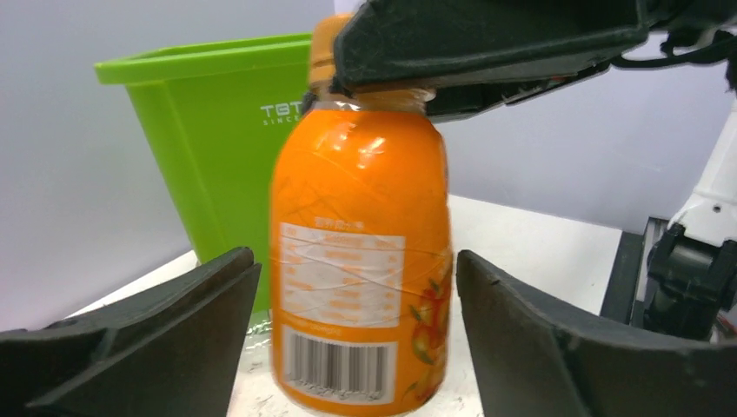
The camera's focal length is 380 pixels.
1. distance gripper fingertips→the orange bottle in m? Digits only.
0.05
